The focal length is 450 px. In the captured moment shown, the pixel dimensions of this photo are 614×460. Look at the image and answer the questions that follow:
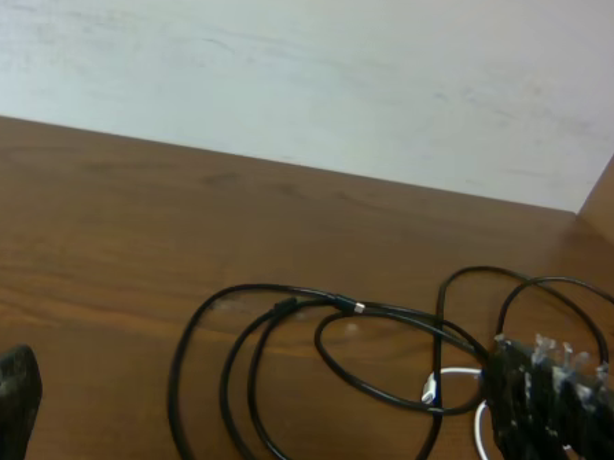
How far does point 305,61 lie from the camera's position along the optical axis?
56.1 centimetres

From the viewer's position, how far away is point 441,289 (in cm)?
45.3

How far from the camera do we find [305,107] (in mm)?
591

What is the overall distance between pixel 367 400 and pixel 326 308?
0.090m

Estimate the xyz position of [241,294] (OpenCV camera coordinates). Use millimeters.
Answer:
(-56, 54, 371)

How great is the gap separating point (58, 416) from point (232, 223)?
256mm

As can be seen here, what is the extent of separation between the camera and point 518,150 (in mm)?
669

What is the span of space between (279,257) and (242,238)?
0.043 metres

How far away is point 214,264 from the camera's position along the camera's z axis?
1.298 ft

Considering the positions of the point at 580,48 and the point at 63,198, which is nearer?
the point at 63,198

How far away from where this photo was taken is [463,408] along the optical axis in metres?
0.329

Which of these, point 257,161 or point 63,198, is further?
point 257,161

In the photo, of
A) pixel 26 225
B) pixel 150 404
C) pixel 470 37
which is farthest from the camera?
pixel 470 37

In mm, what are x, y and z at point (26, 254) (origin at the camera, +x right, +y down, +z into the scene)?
(-229, 20, 339)

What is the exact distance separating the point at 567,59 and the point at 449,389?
1.590ft

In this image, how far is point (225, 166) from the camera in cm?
57.1

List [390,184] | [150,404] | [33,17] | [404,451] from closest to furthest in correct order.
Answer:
[150,404] → [404,451] → [33,17] → [390,184]

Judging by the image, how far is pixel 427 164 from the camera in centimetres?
65.9

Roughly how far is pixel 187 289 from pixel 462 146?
46.1cm

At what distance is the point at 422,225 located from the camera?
0.566 m

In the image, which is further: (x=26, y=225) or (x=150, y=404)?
(x=26, y=225)

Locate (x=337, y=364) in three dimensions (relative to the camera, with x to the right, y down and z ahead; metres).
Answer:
(0.021, 0.099, 0.334)

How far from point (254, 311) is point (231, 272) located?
1.95 inches
